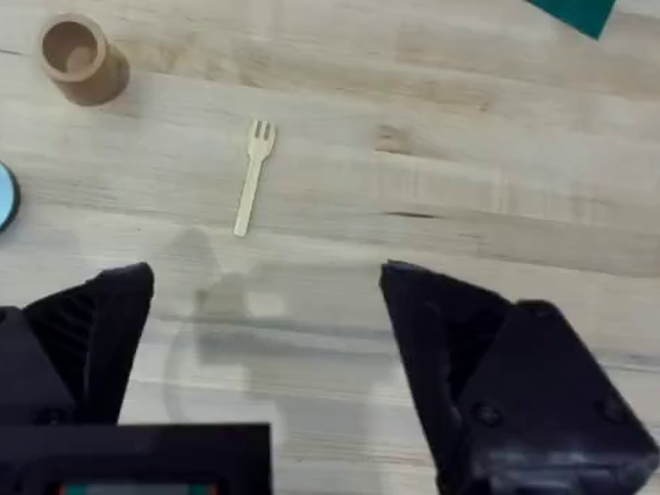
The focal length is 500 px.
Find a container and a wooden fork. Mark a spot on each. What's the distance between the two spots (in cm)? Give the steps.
Container: at (79, 58), depth ≈ 44.4 cm
Wooden fork: at (253, 175), depth ≈ 46.8 cm
Difference across the image ≈ 18.4 cm
Depth difference = 46.8 − 44.4 = 2.4 cm
Total distance = √(difference across the image² + depth difference²) = √(18.4² + 2.4²) = 18.6 cm
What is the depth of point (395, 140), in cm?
48.7
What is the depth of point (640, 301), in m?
0.496
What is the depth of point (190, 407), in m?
0.448
